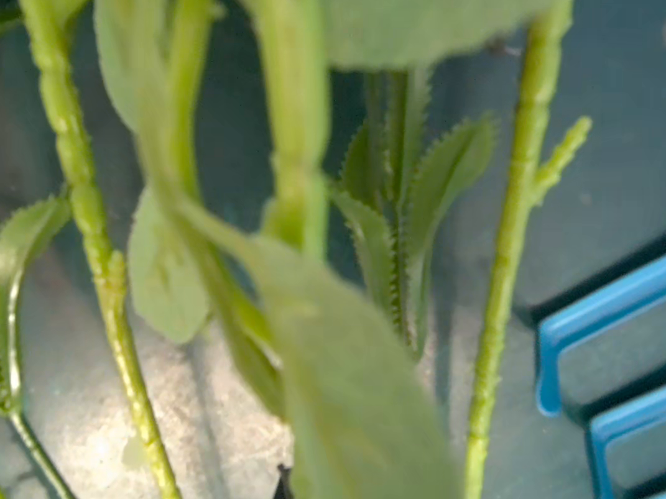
**Judging by depth only, is the point at (597, 340) nearer to the viewer than the point at (70, 9)? Reply YES or NO.**
NO

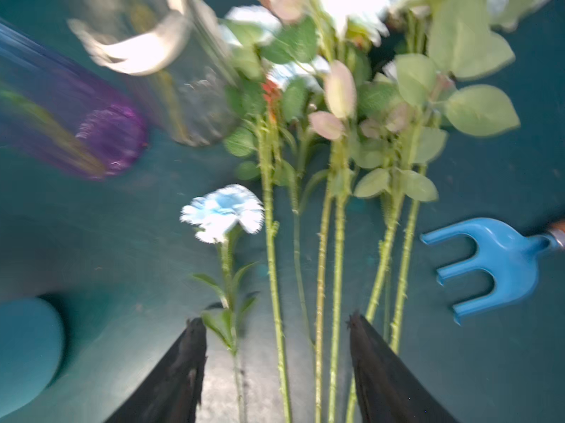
**Judging by depth only, is the point at (398, 119) nearer to the viewer than the point at (164, 371)? Reply YES or NO.**
NO

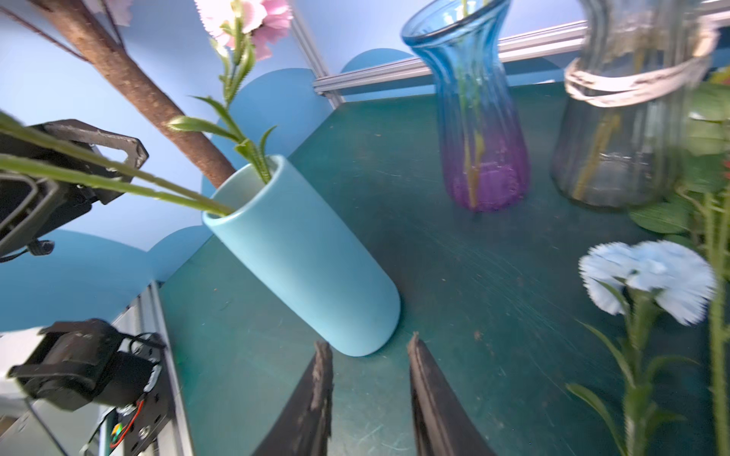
**Judging by depth only, is the point at (378, 27) nearer to the viewer than the point at (547, 192)? Reply YES or NO.**
NO

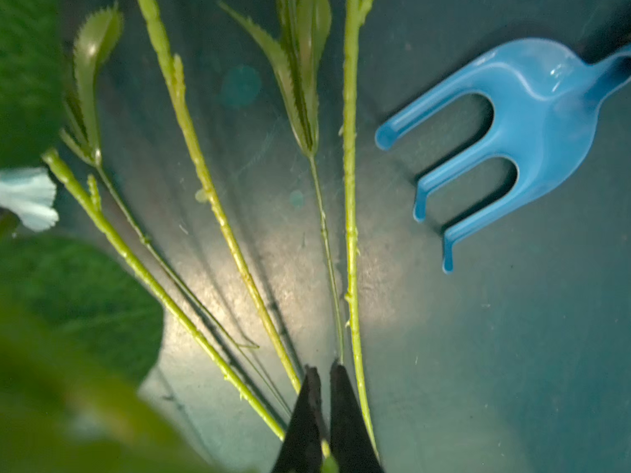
**Judging by depth only, is the point at (232, 389) nearer to the viewer than the point at (541, 111)? Reply YES or NO.**
NO

